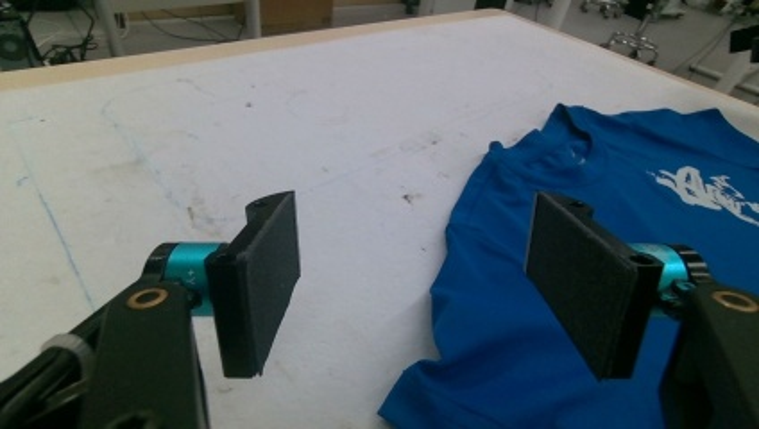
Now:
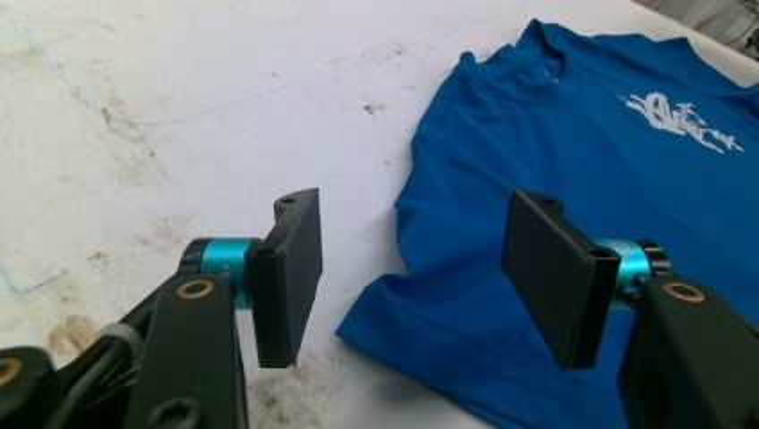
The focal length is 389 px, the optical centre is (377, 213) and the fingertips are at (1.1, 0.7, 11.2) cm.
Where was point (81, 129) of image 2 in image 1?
[171, 226]
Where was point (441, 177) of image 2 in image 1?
[472, 264]
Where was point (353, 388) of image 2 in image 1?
out of view
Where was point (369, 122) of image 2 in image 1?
[407, 210]
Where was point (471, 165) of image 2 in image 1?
[501, 251]
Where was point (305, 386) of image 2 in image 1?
out of view
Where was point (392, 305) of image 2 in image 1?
[428, 389]
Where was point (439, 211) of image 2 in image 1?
[471, 297]
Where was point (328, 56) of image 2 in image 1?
[371, 149]
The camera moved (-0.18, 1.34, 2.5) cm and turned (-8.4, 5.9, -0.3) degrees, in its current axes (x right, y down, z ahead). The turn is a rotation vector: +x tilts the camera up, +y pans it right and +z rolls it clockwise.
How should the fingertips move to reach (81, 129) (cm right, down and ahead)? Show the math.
In image 1: (171, 226)
Lens distortion: small
Without the rotation = (171, 226) rotated by (8.4, -5.9, 0.3) degrees = (115, 166)
Parallax in y = 166 - 129 = 37 px
Pixels from centre = 166 - 213 = -47 px
Depth = (focal length * move down - pixels from centre * move ahead) / parallax = (389 * 1.34 - (-47) * 2.5) / 37 = (521.26 - (-117.5)) / 37 = 638.76 / 37 = 17.3 cm
Right of the camera: about -13.3 cm
Down from the camera: about -3.8 cm
From the fingertips = (right, down, depth) - fingertips = (-13.3, -3.8, 17.3) - (1.1, 0.7, 11.2) = (-14.4, -4.5, 6.1) cm
Between the fingers? no
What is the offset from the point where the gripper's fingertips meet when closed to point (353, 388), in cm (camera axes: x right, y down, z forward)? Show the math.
In image 1: out of view, so can't triangulate
Depth by eye: about 12.2 cm
Right of the camera = (x - centre x) * depth / focal length = (353 - 377) * 12.2 / 389 = -0.8 cm
Down from the camera = (y - centre y) * depth / focal length = (388 - 213) * 12.2 / 389 = 5.5 cm
From the fingertips = (right, down, depth) - fingertips = (-0.8, 5.5, 12.2) - (1.1, 0.7, 11.2) = (-1.9, 4.8, 1.0) cm
Between the fingers? no
